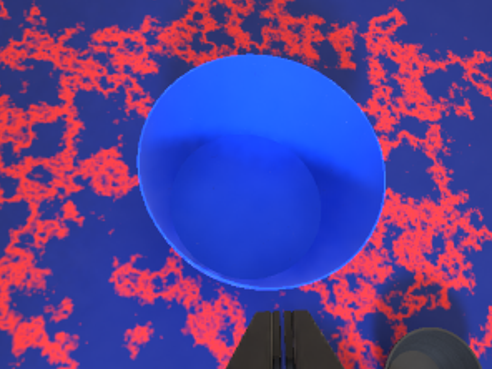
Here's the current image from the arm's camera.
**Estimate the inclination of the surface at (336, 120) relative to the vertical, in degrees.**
10

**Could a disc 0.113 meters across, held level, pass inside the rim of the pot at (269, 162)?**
yes

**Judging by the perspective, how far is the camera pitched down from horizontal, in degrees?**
68

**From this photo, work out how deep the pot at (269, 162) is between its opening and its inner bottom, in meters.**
0.095

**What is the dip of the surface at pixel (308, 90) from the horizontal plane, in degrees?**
81

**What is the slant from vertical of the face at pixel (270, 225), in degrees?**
90

